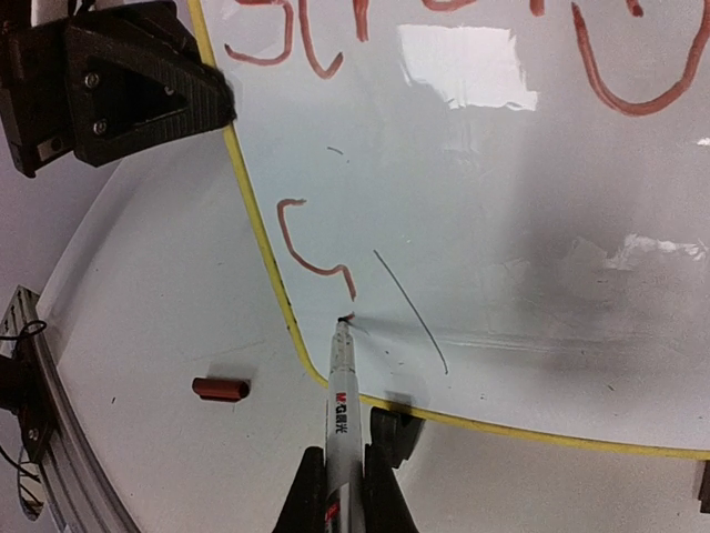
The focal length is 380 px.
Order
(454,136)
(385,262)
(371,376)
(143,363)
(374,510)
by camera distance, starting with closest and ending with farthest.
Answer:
(374,510)
(454,136)
(385,262)
(371,376)
(143,363)

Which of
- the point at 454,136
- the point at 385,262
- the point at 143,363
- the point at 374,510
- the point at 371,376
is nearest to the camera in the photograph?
the point at 374,510

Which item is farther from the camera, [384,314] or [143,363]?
[143,363]

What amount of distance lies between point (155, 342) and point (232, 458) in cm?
12.6

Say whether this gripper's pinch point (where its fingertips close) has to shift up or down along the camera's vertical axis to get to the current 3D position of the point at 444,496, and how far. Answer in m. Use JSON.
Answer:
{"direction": "down", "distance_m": 0.056}

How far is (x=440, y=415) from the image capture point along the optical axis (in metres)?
0.152

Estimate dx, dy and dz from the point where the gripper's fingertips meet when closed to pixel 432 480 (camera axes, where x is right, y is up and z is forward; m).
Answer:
(0.038, -0.050, 0.067)

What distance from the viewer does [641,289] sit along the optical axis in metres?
0.085

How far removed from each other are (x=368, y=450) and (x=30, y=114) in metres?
0.177

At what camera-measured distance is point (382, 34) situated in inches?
3.32

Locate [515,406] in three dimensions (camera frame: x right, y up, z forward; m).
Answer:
(0.064, -0.053, 0.130)

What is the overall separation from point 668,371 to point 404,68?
0.123m

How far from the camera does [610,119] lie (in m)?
0.069

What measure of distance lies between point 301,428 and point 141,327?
0.614 feet

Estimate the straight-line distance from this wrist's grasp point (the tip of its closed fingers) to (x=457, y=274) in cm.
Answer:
6.2

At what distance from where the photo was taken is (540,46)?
69mm

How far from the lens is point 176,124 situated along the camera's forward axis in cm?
12.3

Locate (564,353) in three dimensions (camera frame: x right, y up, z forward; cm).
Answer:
(7.0, -2.7, 10.9)

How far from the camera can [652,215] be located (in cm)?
7.5

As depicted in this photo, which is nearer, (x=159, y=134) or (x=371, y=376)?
(x=159, y=134)

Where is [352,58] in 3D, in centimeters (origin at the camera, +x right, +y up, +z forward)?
(0.1, 5.6, 9.1)

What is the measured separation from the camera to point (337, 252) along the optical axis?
0.427 ft

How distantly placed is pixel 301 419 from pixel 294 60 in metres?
0.179

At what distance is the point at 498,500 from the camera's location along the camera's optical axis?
14.4 cm

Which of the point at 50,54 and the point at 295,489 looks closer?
the point at 295,489

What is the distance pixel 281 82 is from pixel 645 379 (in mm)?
151

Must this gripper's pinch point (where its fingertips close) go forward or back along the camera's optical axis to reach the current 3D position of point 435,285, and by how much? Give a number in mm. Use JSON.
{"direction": "forward", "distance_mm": 25}
